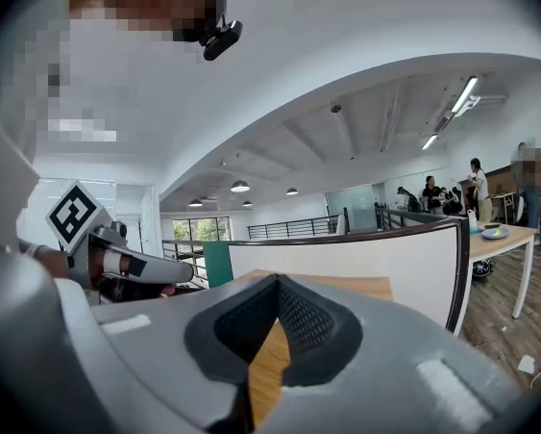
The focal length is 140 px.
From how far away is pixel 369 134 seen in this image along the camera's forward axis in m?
3.511

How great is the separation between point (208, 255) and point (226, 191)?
5069 millimetres

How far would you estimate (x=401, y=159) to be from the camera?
12.723ft

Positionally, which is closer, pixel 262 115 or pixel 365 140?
pixel 262 115

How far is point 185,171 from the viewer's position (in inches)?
81.92

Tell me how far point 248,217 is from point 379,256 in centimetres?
668.7

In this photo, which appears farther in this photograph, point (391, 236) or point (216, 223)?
point (216, 223)

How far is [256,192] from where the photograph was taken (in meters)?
6.961

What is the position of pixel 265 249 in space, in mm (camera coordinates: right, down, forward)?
(-39, 264, 1162)

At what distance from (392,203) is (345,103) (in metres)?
3.992

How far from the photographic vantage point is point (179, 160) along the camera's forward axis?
2253 mm

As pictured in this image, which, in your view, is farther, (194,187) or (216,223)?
(216,223)

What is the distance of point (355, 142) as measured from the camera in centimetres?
406.0

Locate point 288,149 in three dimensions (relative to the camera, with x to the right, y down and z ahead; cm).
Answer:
(58.4, -218.2, 438.0)

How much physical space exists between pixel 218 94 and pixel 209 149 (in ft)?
2.568

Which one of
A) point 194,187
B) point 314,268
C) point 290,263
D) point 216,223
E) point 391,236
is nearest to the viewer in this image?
point 391,236

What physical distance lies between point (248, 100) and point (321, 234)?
18.306 feet

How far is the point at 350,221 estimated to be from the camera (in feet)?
17.679

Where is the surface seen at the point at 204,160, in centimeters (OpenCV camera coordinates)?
(-92.1, -76.7, 181.9)

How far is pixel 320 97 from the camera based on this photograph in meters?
0.926

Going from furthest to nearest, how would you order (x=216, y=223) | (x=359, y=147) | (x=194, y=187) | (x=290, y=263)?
1. (x=216, y=223)
2. (x=194, y=187)
3. (x=359, y=147)
4. (x=290, y=263)

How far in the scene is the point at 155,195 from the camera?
2931 millimetres

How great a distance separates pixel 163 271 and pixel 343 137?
4928 millimetres
